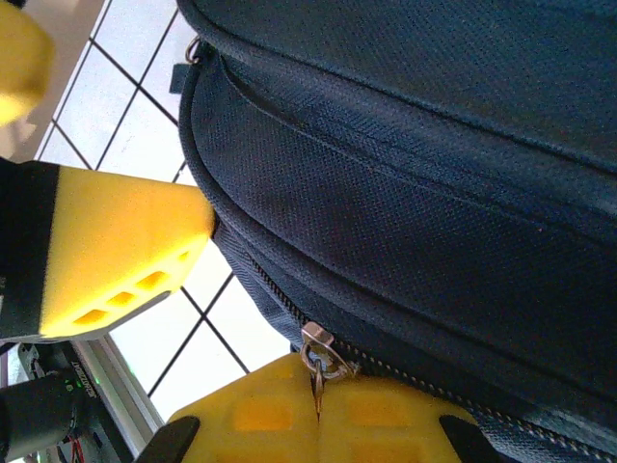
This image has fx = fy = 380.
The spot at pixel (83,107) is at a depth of 40 cm.
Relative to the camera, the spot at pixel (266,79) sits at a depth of 8 cm.
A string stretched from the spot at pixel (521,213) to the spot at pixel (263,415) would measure 6 cm.
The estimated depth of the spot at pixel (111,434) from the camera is 34 cm.
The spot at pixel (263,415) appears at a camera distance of 7 cm.
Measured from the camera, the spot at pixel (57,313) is 11 cm away.
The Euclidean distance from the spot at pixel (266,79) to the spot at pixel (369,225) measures 4 cm.
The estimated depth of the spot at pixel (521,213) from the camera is 6 cm.
